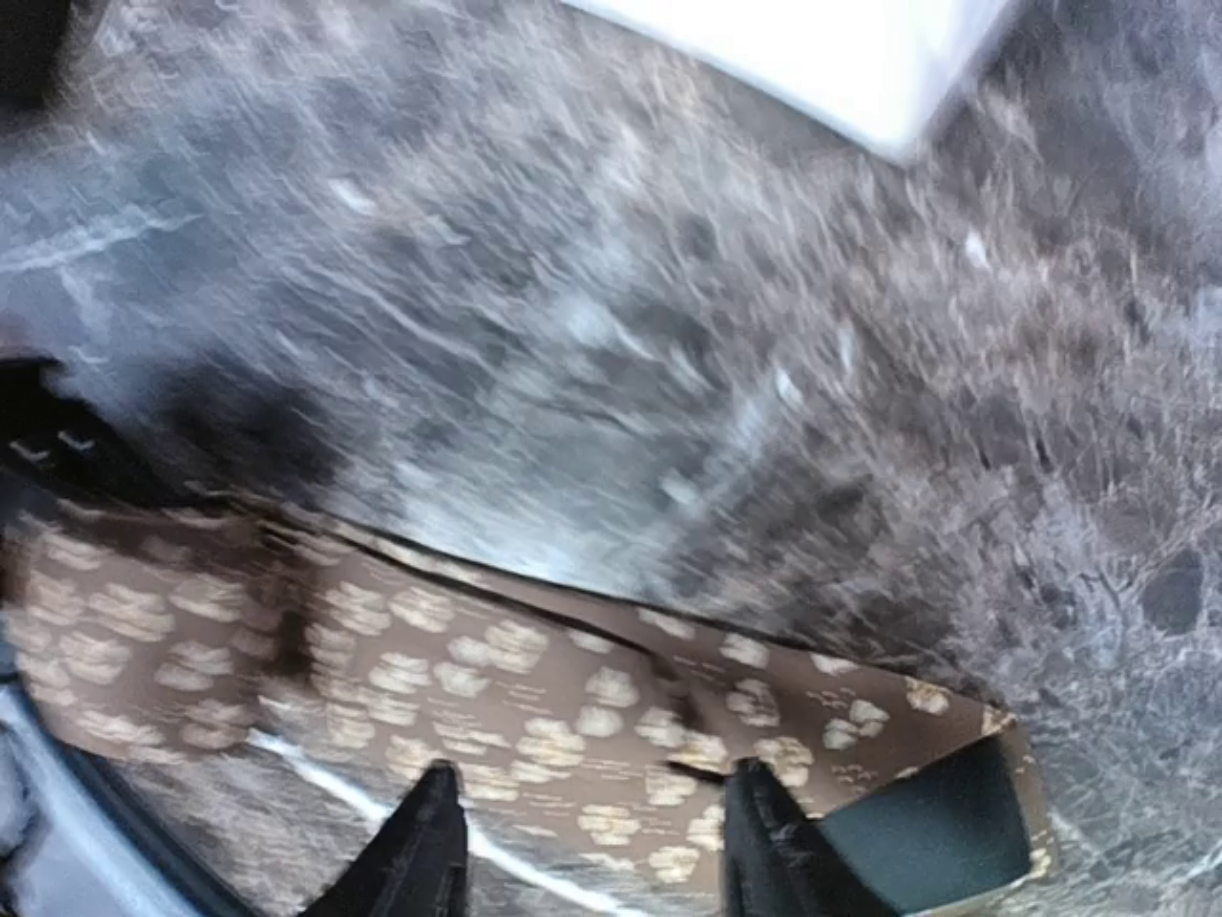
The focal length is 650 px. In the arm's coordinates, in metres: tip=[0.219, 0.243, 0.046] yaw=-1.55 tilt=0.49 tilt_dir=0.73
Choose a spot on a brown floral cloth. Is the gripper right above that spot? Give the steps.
Brown floral cloth: pixel (583, 711)
Spot straight below the gripper: (651, 703)
Error right in the picture ≈ -0.014 m
Error up in the picture ≈ -0.005 m
Picture right, in the arm's axes = (cos(yaw), sin(yaw)) = (cos(-1.55), sin(-1.55)) = (0.021, -1.000)
Picture up, in the arm's axes = (-sin(yaw), cos(yaw)) = (1.000, 0.021)
Move = error right * picture right + error up * picture up = -0.014 * (0.021, -1.000) + (-0.005) * (1.000, 0.021) = (-0.005, 0.014) m
Target = tip + move = (0.219, 0.243) + (-0.005, 0.014) = (0.214, 0.257) m
Distance to move = sqrt((-0.005)^2 + 0.014^2) = 0.015 m
Lined up (within 0.02 m)? 0.015 < 0.02, so yes
